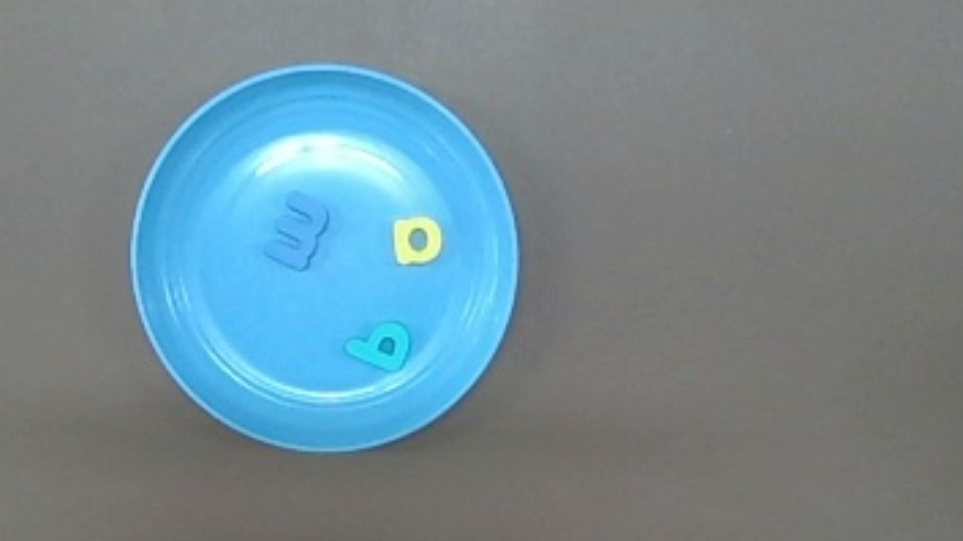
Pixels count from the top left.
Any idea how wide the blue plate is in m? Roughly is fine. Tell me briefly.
Approximately 0.19m.

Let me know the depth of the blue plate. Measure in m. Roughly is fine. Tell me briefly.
Close to 0.55m.

